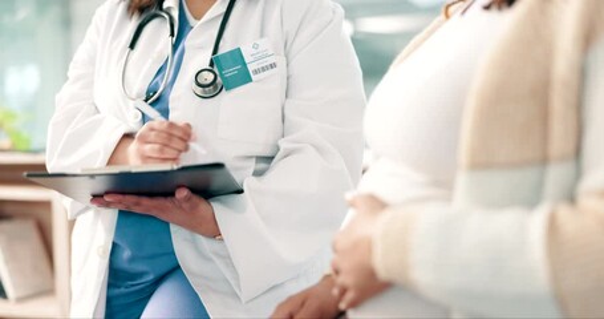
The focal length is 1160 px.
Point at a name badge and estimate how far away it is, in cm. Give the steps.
Position in the image: (246, 64)
Edges: (218, 73), (274, 53)
Size in pixels = √((274 - 218)² + (73 - 53)²) = 59 px
Real size ≈ 8.6 cm
Distance from the camera = focal length · real size / size in pixels = 1160 · 8.6 / 59 = 169.1 cm
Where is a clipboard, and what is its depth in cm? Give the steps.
Position in the image: (141, 181)
Edges: (24, 176), (234, 178)
Size in pixels = √((234 - 24)² + (178 - 176)²) = 210 px
Real size ≈ 27.9 cm
Distance from the camera = focal length · real size / size in pixels = 1160 · 27.9 / 210 = 154.1 cm
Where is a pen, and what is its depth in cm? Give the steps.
Position in the image: (161, 117)
Edges: (134, 101), (206, 153)
Size in pixels = √((206 - 134)² + (153 - 101)²) = 89 px
Real size ≈ 12.9 cm
Distance from the camera = focal length · real size / size in pixels = 1160 · 12.9 / 89 = 168.1 cm
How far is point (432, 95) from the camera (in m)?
1.259
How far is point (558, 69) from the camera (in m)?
1.160
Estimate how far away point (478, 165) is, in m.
1.184
